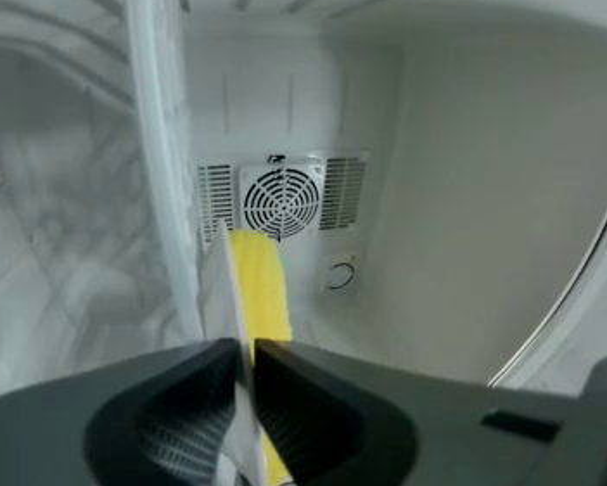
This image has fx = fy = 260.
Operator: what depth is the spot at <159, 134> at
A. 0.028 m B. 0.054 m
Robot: B.
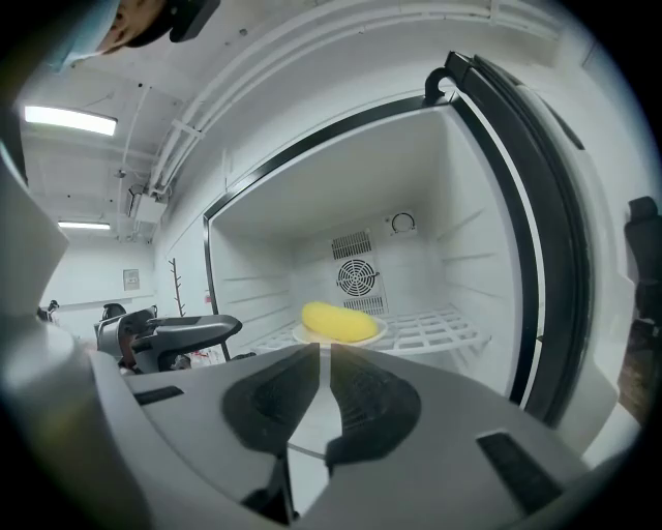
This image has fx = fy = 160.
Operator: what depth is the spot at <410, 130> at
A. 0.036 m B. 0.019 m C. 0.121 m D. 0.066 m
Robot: C.
